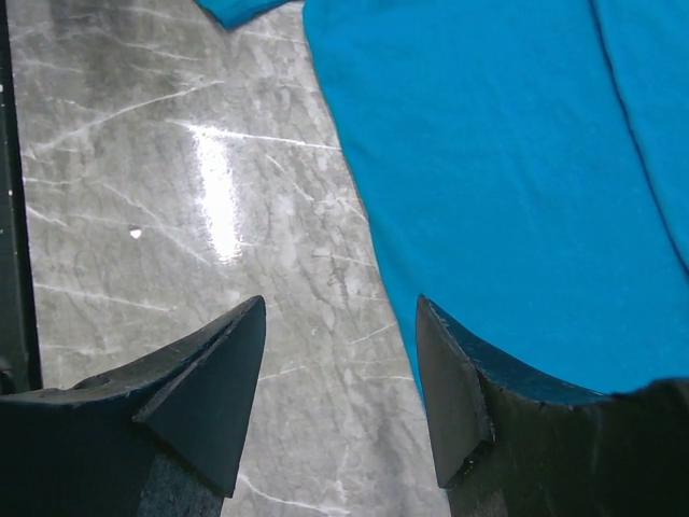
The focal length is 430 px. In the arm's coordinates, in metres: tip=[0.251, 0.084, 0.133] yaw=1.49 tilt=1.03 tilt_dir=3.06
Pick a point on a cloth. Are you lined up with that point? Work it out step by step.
Cloth: at (512, 131)
Going straight down, the gripper lands at: (346, 315)
Offset right in the image ≈ 0.114 m
Offset up in the image ≈ 0.126 m
Image right, in the arm's axes = (cos(yaw), sin(yaw)) = (cos(1.49), sin(1.49)) = (0.081, 0.997)
Image up, in the arm's axes = (-sin(yaw), cos(yaw)) = (-0.997, 0.081)
Move = offset right × image right + offset up × image up = 0.114 × (0.081, 0.997) + 0.126 × (-0.997, 0.081) = (-0.116, 0.124) m
Goal = tip + move = (0.251, 0.084) + (-0.116, 0.124) = (0.135, 0.208) m
Distance to move = √((-0.116)² + 0.124²) = 0.170 m
Lined up (within 0.02 m)? 0.170 ≥ 0.02, so no
